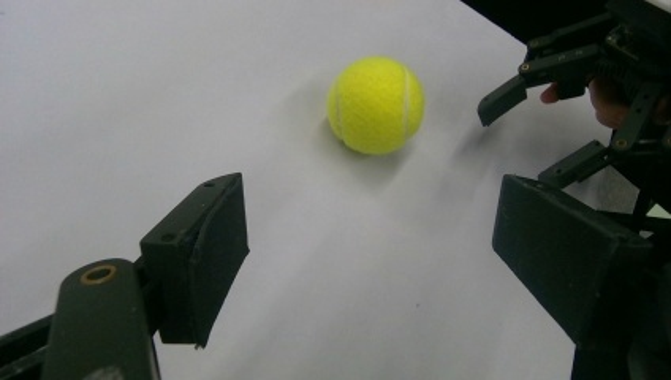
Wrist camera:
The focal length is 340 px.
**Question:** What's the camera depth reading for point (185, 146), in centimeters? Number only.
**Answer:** 22.2

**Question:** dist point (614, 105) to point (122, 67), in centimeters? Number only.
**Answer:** 35.4

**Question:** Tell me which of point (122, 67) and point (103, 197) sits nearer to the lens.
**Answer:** point (103, 197)

